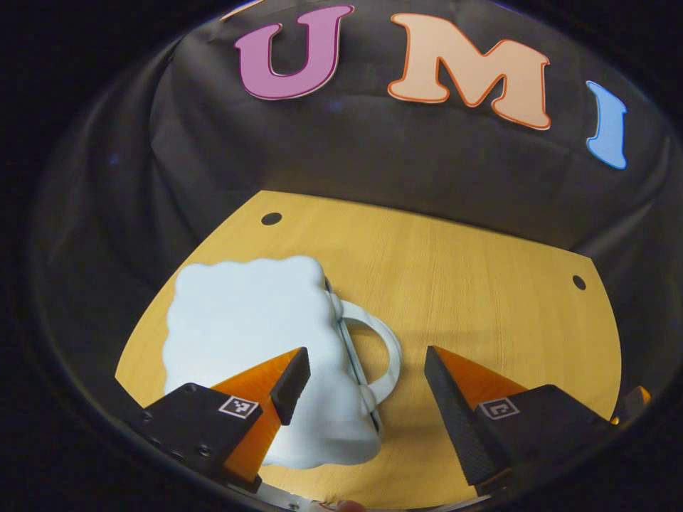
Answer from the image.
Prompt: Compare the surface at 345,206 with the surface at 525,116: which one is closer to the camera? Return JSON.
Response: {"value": "surface at 525,116"}

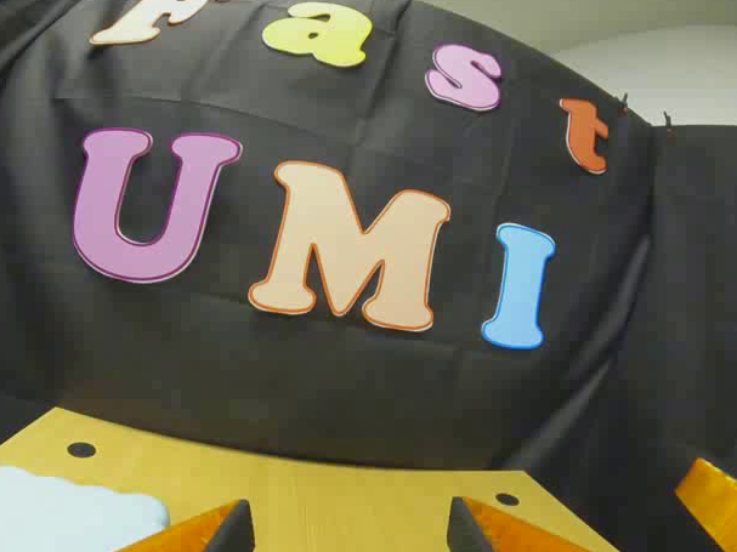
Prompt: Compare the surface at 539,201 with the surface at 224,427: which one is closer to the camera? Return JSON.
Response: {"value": "surface at 224,427"}

